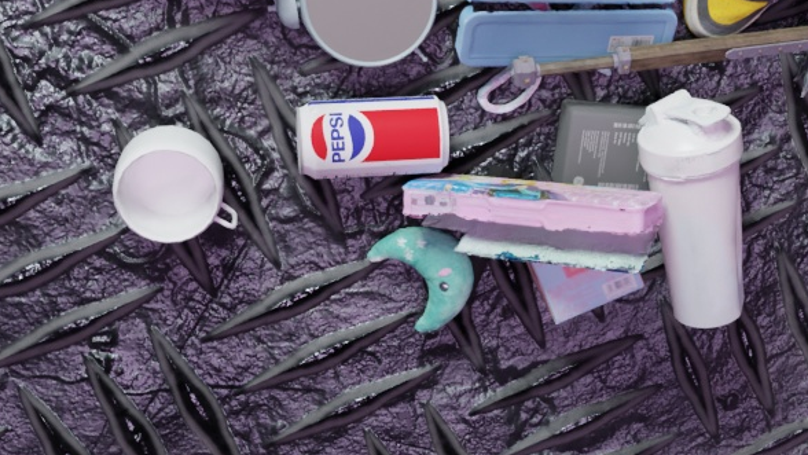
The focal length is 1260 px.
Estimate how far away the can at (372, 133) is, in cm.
114.0
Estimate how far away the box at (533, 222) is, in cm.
113.7
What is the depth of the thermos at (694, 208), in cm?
117.3
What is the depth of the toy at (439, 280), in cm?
121.4
